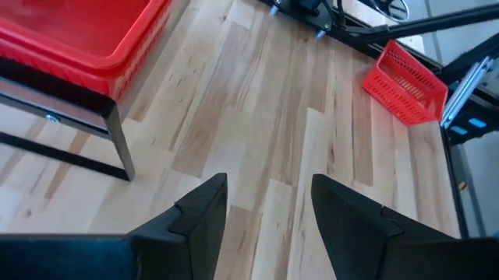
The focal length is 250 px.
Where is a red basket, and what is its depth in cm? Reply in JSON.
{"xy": [422, 93], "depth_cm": 53.1}
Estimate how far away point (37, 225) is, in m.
0.236
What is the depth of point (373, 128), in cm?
45.9
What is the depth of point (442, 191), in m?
0.456
